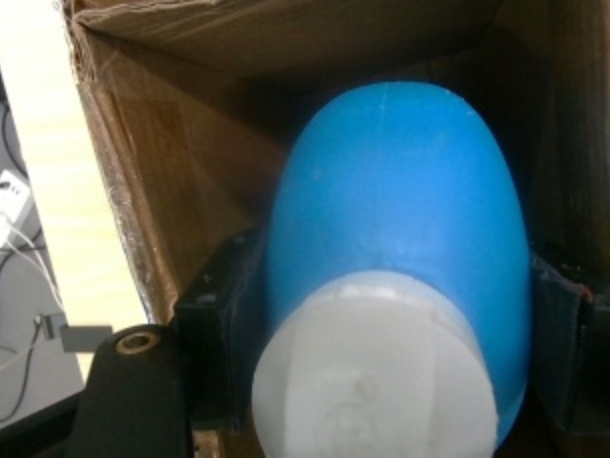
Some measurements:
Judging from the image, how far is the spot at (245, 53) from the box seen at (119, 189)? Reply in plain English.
Somewhere around 5.9 cm.

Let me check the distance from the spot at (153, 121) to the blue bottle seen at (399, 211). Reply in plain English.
Best guess: 6.2 cm.

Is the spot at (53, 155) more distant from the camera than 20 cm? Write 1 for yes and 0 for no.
1

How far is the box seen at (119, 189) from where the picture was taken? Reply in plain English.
The depth is 9.2 cm.

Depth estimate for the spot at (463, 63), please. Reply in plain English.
It's roughly 21.6 cm from the lens.

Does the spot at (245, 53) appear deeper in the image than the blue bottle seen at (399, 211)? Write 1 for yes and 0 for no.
1

